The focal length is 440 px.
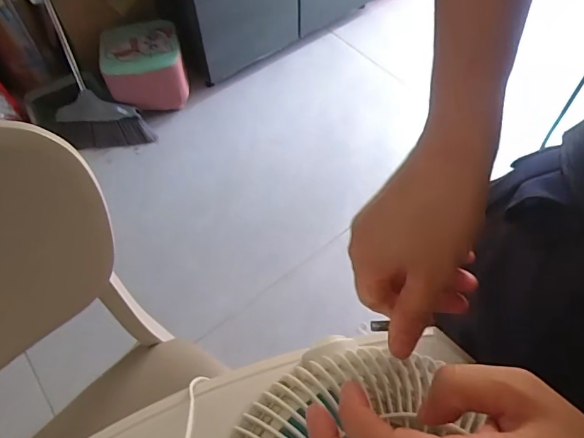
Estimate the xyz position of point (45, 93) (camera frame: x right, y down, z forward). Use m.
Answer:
(-0.837, -0.426, 1.497)

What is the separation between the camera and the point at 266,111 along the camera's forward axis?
4.991 feet

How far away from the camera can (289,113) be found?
152.1 centimetres

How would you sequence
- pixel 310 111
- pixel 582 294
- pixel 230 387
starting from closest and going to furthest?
pixel 582 294 < pixel 230 387 < pixel 310 111

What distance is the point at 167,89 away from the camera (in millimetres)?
1454

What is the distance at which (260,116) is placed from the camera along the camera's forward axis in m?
1.507

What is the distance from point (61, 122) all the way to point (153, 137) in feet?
0.937

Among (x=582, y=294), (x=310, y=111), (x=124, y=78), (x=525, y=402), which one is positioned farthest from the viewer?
(x=310, y=111)

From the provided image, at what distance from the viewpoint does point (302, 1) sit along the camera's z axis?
1.640 m

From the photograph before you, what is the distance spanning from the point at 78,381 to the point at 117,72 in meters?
0.907

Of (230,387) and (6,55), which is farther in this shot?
(6,55)

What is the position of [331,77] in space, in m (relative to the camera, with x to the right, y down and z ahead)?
(0.146, -0.517, 1.607)

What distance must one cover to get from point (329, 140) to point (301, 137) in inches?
3.77

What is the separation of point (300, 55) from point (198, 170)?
23.76 inches

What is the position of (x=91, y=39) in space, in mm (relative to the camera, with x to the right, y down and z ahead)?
(-674, -603, 1481)

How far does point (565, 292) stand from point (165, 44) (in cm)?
144.2

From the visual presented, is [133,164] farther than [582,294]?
Yes

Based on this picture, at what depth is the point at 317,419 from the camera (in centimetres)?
20.1

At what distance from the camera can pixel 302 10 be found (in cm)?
165.4

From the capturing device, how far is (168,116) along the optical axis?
4.998ft

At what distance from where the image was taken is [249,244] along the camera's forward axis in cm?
131.7

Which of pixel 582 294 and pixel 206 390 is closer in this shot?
pixel 582 294

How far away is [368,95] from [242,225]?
68.8 cm
